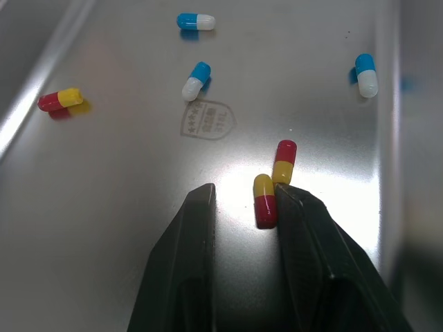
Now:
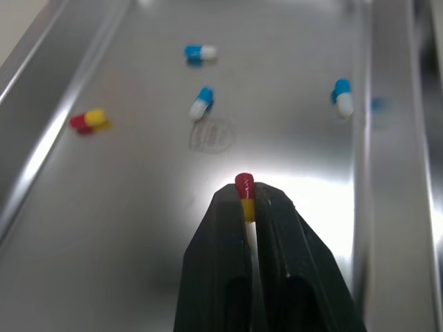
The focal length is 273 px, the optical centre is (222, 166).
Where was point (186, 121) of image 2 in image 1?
[178, 103]
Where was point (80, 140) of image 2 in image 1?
[53, 122]
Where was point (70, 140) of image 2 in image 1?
[41, 124]
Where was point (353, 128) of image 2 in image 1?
[377, 112]
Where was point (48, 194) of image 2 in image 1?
[13, 186]
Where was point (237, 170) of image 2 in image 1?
[238, 160]
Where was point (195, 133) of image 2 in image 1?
[189, 116]
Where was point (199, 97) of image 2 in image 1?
[193, 73]
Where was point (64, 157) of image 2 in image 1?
[33, 143]
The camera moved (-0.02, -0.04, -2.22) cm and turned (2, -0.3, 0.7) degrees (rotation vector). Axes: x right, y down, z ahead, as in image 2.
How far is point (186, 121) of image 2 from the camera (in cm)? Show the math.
Match in image 1: (178, 103)
Lens distortion: small
With the camera's turn undone = (178, 103) rotated by (-2, 0.3, -0.7) degrees = (179, 114)
Parallax in x = 179 - 186 = -7 px, too small to triangulate
Estimated depth: about 14.9 cm
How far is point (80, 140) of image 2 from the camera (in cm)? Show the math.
Match in image 1: (53, 122)
Lens distortion: small
With the camera's turn undone = (53, 122) rotated by (-2, 0.3, -0.7) degrees = (55, 134)
Parallax in x = 55 - 80 = -25 px
Pixels from centre = 55 - 222 = -167 px
Depth = (focal length * move right - pixels from centre * move ahead) / parallax = (273 * (-0.02) - (-167) * (-2.22)) / (-25) = (-5.46 - 370.74) / (-25) = -376.2 / (-25) = 15.0 cm
